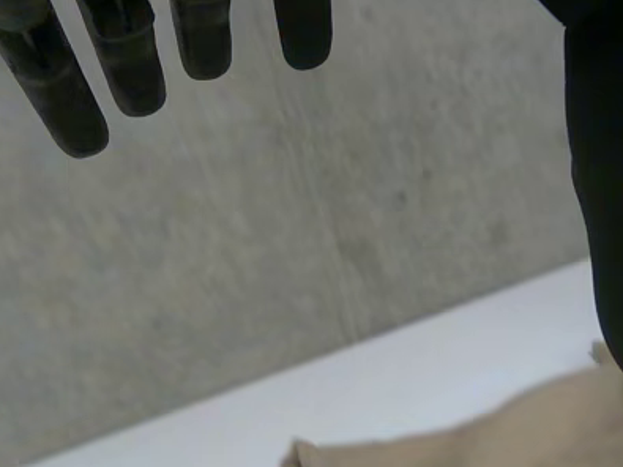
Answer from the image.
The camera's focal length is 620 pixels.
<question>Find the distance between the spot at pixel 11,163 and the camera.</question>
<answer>24.3 inches</answer>
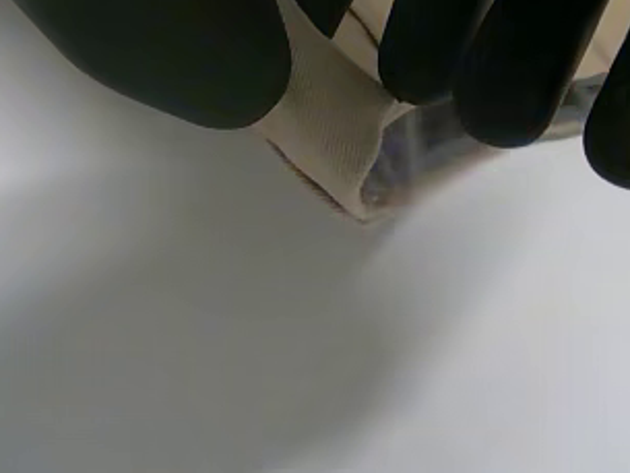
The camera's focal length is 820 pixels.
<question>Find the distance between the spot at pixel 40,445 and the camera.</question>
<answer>6.8 inches</answer>
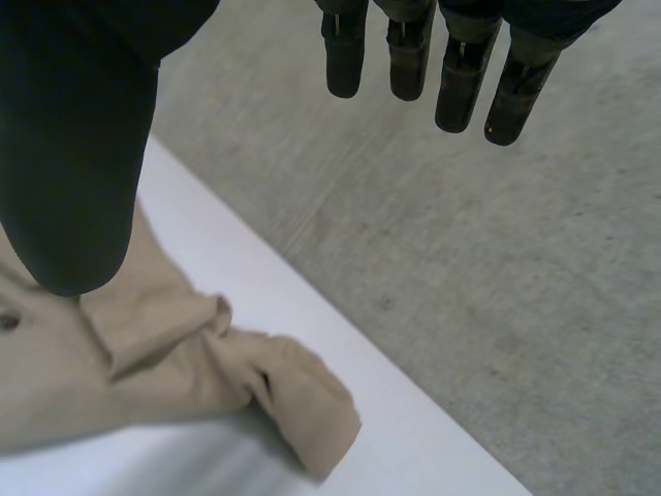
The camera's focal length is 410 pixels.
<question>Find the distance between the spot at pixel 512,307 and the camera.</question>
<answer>24.6 inches</answer>
